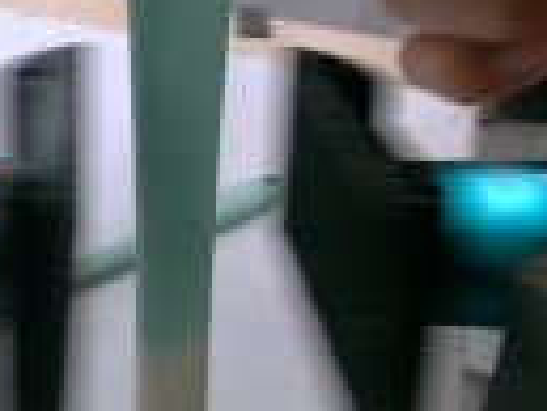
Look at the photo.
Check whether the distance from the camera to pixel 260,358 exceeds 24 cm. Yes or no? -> yes
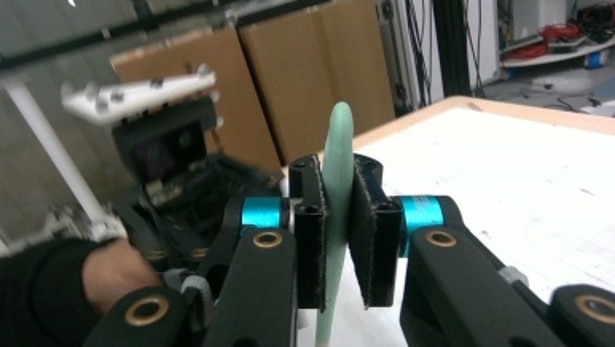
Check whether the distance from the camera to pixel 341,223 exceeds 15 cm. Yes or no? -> no
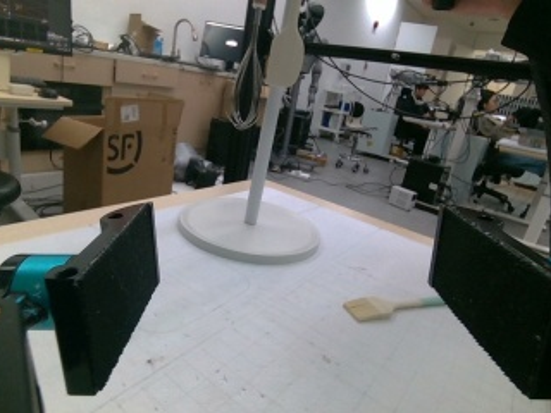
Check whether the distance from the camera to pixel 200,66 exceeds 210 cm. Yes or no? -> yes
